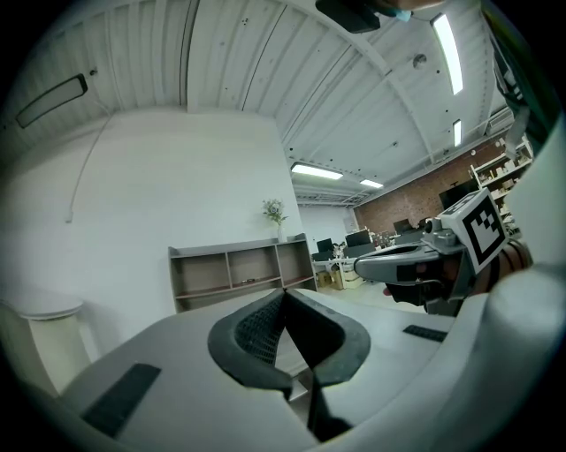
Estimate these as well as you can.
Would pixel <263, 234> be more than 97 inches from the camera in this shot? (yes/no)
no

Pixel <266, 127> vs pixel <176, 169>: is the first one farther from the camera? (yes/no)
yes

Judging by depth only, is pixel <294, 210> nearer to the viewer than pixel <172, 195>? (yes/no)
no

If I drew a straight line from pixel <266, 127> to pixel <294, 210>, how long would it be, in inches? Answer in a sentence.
The distance separating pixel <266, 127> and pixel <294, 210> is roughly 42.7 inches.

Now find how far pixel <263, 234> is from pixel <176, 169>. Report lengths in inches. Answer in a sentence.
Going straight from pixel <176, 169> to pixel <263, 234> covers 33.3 inches.

